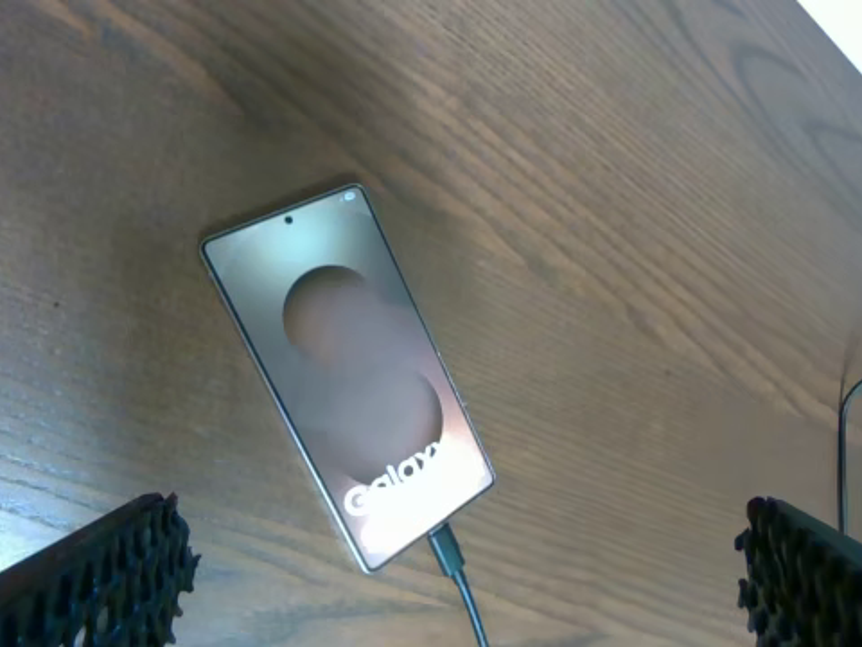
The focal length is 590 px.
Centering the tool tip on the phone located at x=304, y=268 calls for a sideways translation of 7.4 centimeters left.
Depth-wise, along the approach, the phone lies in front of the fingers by 16.8 centimeters.
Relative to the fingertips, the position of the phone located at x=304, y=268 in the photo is higher.
